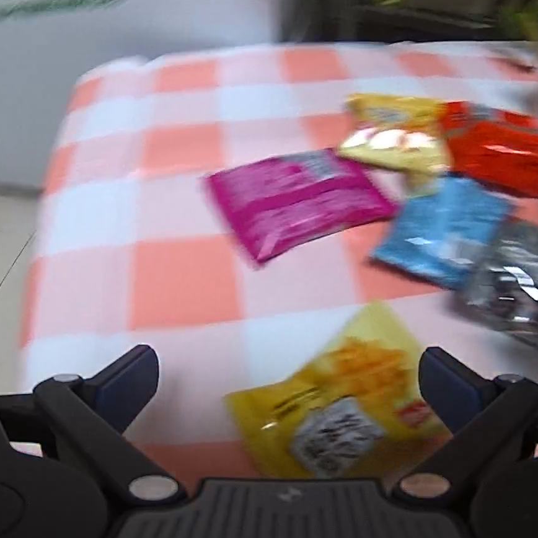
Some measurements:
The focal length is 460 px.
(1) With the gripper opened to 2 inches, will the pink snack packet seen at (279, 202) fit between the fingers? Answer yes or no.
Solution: no
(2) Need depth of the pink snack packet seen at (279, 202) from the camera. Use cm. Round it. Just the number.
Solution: 24
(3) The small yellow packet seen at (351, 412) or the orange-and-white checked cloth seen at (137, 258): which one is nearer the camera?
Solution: small yellow packet
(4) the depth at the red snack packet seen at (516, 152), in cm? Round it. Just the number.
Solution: 25
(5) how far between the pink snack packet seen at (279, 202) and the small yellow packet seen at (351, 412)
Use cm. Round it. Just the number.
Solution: 12
